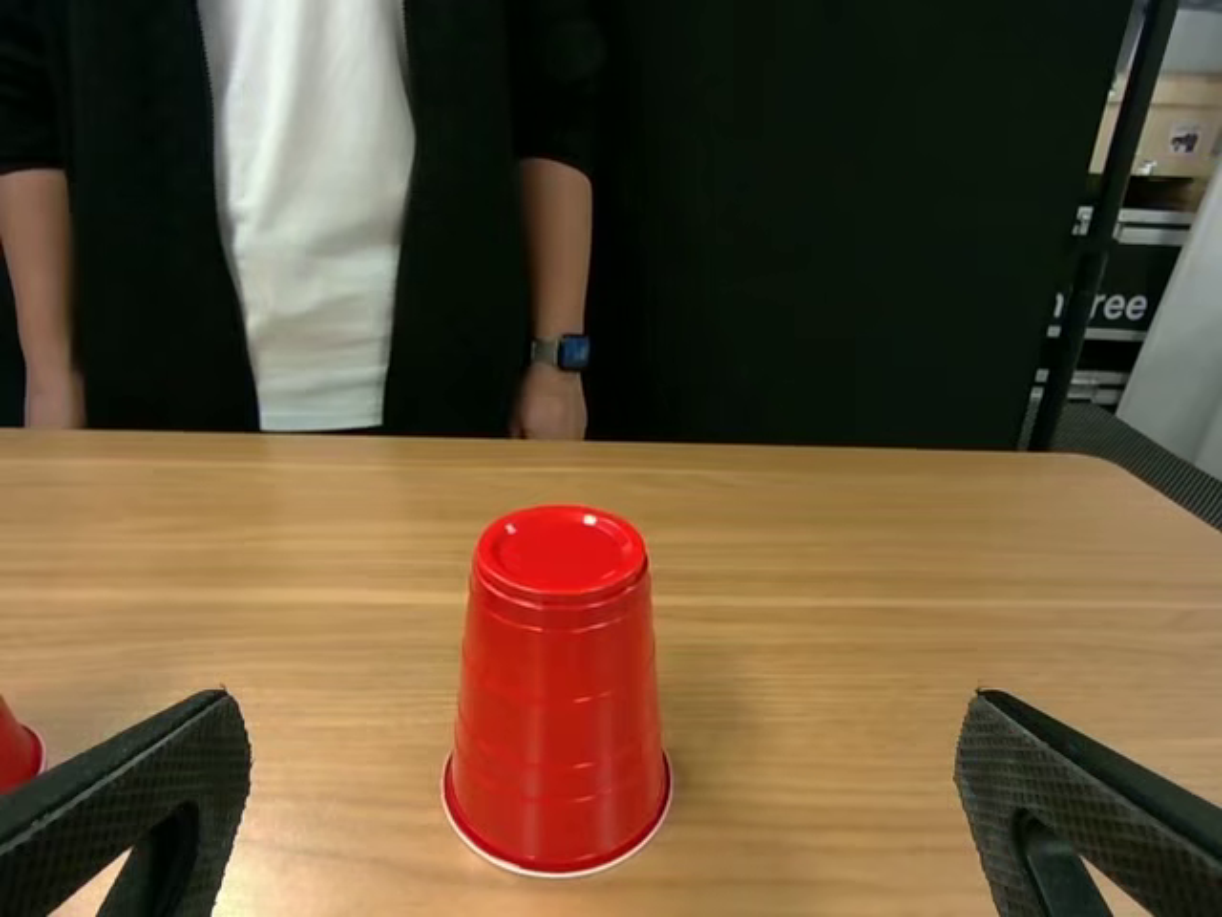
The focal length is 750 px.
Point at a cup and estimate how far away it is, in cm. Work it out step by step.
Pixel: (558, 768)
Endpoints: (557, 507), (557, 875)
Apparent span = 875 − 507 = 368 px
Real span ≈ 13.5 cm
Distance from the camera = focal length × real span / apparent span = 750 × 13.5 / 368 = 27.5 cm
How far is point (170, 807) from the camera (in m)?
0.080
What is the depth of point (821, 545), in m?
0.489
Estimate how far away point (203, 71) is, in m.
0.572
